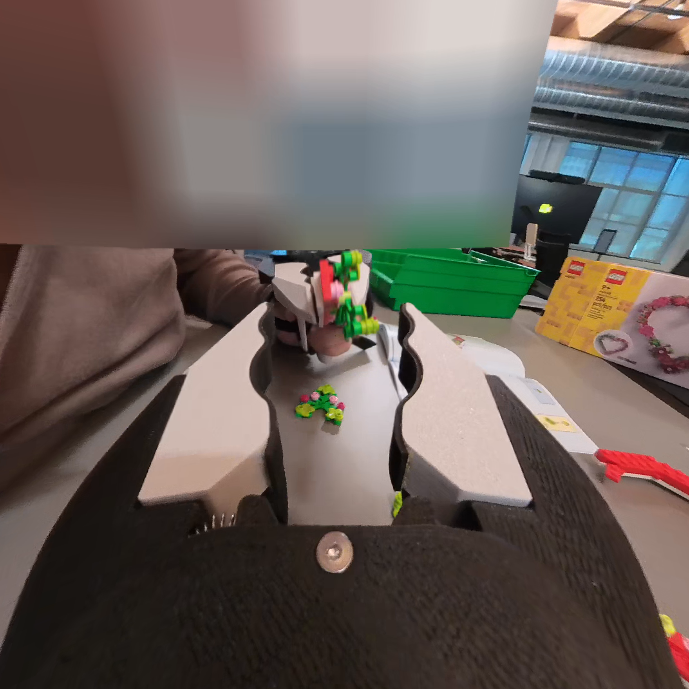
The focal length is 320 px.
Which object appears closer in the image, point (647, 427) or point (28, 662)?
point (28, 662)

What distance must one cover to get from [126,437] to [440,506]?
2.85 inches

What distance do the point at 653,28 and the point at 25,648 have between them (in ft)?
21.261

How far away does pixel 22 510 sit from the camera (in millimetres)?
157

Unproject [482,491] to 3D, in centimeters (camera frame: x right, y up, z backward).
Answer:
(2.7, -2.9, -6.4)

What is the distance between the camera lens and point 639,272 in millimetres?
458

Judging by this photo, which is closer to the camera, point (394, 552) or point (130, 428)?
point (394, 552)

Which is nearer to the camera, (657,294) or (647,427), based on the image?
(647,427)

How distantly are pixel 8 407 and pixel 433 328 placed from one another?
177 mm

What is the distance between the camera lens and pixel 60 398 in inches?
6.47

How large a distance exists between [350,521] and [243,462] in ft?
0.456

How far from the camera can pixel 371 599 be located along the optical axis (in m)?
0.047

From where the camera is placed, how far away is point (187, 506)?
6.1 centimetres

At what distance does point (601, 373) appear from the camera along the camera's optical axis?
453 millimetres

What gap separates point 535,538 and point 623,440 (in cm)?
34.0

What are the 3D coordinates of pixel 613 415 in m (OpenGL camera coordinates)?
(0.288, -0.074, -0.349)

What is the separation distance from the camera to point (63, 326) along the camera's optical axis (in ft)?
0.529

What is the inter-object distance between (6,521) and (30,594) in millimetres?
161

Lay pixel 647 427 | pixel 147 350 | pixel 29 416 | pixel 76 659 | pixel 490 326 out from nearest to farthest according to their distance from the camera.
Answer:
pixel 76 659 < pixel 29 416 < pixel 147 350 < pixel 647 427 < pixel 490 326

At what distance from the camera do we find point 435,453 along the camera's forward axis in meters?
0.071

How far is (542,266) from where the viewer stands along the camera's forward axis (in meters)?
2.464

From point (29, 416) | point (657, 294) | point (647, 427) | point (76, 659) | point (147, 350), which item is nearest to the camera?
point (76, 659)

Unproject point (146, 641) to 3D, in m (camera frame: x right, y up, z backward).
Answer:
(-0.026, -0.039, -0.042)
